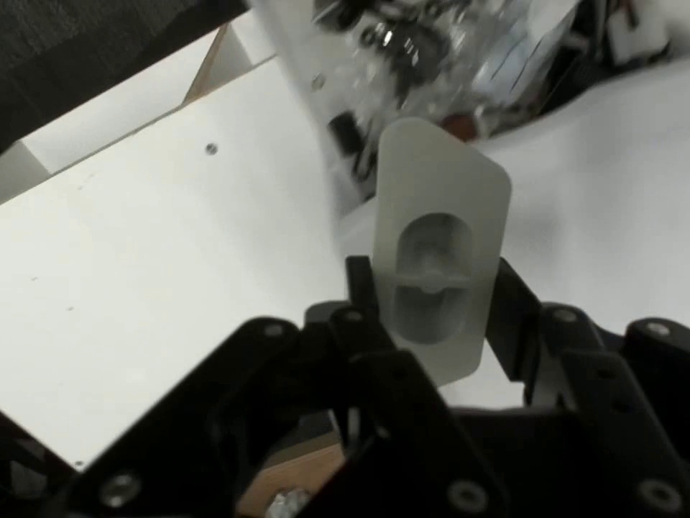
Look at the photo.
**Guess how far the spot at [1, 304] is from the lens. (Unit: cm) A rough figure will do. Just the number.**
42

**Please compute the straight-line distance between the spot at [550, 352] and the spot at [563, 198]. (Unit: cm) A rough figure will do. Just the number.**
11

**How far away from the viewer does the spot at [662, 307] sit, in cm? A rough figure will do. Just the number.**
25

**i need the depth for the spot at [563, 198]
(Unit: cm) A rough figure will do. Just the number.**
21

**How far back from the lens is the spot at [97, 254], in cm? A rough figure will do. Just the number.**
40

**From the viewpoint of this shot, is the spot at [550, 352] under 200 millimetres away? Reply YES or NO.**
YES

